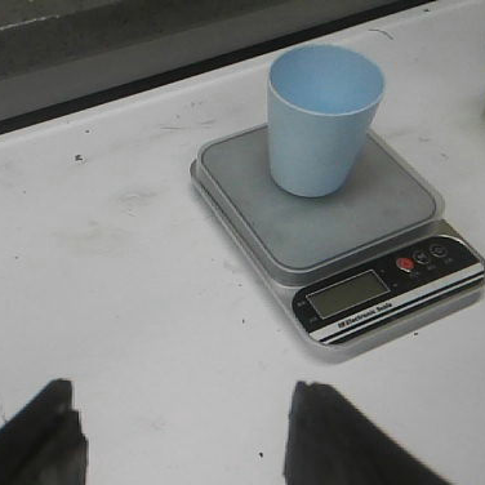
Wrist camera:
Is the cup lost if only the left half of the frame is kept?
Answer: yes
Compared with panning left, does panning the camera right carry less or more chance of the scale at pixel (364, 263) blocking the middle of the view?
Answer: more
